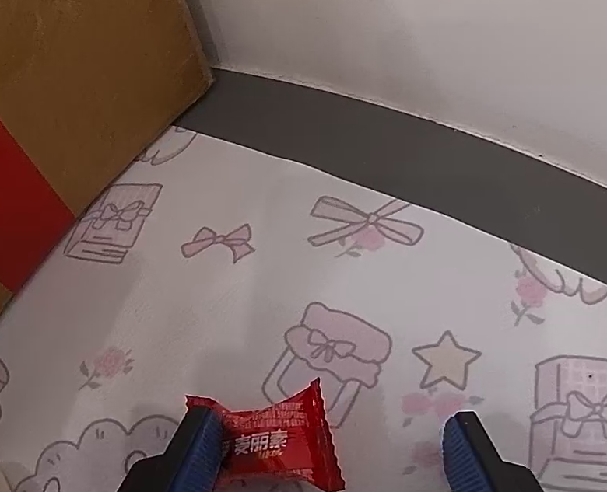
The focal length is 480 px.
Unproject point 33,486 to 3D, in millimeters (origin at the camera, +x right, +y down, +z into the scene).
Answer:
(-95, 79, 130)

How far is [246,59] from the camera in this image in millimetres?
237

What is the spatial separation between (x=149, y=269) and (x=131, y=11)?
0.11 metres

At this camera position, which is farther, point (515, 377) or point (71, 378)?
point (71, 378)

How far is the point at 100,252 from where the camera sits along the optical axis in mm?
186

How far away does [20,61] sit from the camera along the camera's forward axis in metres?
0.14

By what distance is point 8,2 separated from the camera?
128 millimetres

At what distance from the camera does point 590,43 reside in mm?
127

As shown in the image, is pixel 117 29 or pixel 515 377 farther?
pixel 117 29

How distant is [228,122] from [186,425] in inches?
6.01

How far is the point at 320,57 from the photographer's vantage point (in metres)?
0.21

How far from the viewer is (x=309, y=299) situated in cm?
15.5

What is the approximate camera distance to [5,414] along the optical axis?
0.488 feet

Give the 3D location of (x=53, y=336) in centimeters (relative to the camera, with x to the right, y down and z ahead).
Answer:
(-9.7, 3.3, 16.6)

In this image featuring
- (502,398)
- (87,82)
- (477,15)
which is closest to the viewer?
(502,398)

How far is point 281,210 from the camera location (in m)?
0.18

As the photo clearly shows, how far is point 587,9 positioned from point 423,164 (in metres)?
0.09

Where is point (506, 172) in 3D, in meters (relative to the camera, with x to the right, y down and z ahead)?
(0.078, -0.030, 0.173)

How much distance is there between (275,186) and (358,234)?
0.136 feet

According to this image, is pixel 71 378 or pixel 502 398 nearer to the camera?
pixel 502 398

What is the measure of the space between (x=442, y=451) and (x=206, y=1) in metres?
0.22

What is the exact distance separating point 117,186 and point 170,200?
0.111ft

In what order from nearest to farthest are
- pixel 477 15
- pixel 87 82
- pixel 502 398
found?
1. pixel 502 398
2. pixel 477 15
3. pixel 87 82
